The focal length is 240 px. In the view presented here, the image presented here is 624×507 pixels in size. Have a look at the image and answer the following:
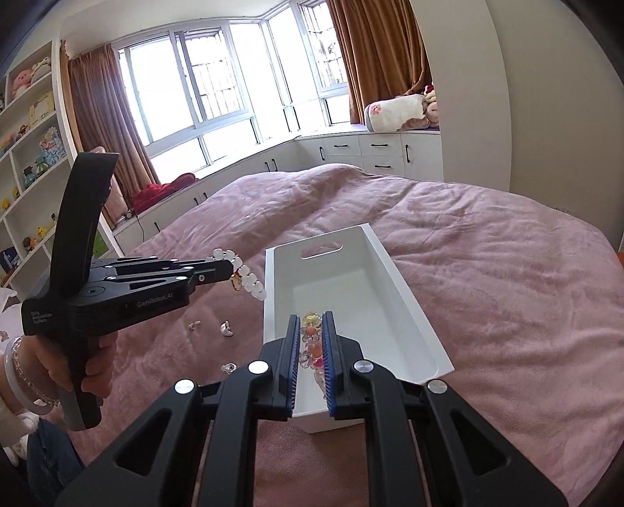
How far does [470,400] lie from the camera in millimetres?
207

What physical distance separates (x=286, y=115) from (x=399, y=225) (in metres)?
2.808

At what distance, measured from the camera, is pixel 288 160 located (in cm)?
212.8

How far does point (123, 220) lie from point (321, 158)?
5.764 ft

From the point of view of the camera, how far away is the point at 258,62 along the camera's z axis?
212.8cm

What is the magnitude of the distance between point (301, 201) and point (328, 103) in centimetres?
222.1

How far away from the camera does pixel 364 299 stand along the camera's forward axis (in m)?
0.406

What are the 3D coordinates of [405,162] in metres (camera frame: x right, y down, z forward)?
(0.666, -0.689, 1.521)

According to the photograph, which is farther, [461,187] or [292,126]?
[292,126]

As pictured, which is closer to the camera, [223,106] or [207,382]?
[207,382]

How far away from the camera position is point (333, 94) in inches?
83.08

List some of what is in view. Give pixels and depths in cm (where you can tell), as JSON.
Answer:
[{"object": "white tray", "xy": [413, 312], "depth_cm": 24.7}, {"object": "colourful bead bracelet", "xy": [312, 346]}]

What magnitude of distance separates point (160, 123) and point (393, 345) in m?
2.507

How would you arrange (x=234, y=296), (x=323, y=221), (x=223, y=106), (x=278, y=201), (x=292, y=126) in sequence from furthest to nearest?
(x=292, y=126), (x=223, y=106), (x=278, y=201), (x=323, y=221), (x=234, y=296)

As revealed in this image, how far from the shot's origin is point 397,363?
29.6 cm

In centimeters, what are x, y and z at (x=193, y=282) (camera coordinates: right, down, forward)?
(-8.8, 1.7, 16.2)

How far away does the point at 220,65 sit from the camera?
1.864 metres

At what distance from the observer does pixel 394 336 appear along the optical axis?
329 mm
